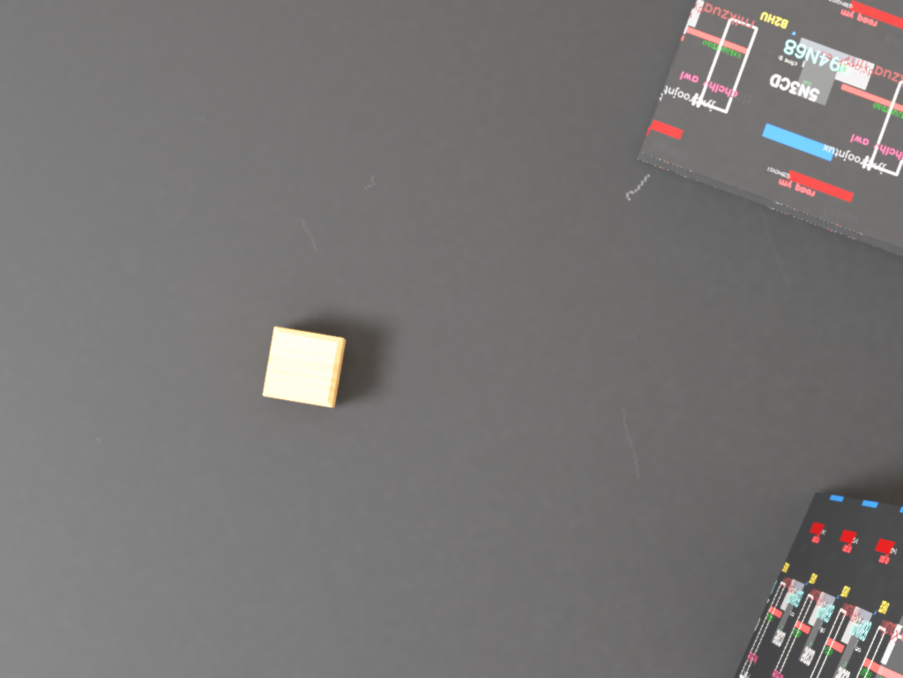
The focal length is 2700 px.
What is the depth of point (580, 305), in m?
0.80
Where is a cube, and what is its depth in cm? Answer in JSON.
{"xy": [304, 366], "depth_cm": 78.1}
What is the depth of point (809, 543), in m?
0.77
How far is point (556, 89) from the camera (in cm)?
80.4
